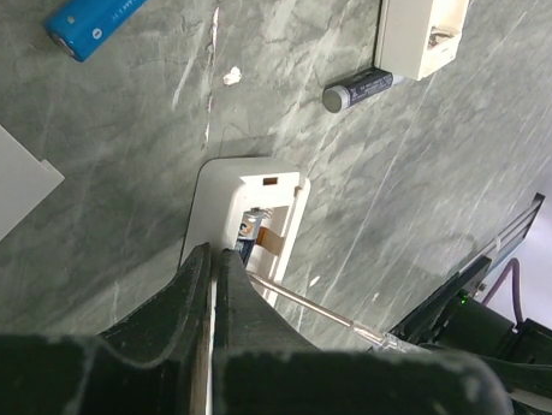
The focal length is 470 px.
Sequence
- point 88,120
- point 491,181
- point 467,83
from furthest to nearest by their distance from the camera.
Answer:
point 491,181, point 467,83, point 88,120

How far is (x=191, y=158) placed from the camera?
0.145 meters

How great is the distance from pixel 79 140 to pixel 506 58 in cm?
29.5

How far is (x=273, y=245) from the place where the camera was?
0.167m

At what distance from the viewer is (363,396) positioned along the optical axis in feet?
0.105

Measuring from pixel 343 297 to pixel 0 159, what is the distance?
0.779 ft

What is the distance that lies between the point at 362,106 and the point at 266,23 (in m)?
0.078

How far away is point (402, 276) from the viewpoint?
37.4 centimetres

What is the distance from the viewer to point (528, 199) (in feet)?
2.098

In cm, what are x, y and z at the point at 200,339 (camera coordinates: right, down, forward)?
(-1.4, 2.4, 8.5)

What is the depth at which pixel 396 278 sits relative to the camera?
1.194 feet

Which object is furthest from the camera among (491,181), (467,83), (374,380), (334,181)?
(491,181)

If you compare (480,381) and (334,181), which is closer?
(480,381)

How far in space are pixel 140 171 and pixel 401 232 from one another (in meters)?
0.229

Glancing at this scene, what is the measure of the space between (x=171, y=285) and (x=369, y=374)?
0.262 ft

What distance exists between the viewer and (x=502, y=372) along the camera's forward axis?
197mm

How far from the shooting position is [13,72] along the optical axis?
0.308ft

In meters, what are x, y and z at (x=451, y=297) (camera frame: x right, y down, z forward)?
(0.180, 0.093, 0.502)

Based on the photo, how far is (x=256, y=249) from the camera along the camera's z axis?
0.167m

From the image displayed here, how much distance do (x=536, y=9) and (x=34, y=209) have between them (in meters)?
0.331

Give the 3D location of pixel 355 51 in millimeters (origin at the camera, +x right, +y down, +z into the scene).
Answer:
(30, -60, 184)

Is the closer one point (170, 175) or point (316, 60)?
point (170, 175)
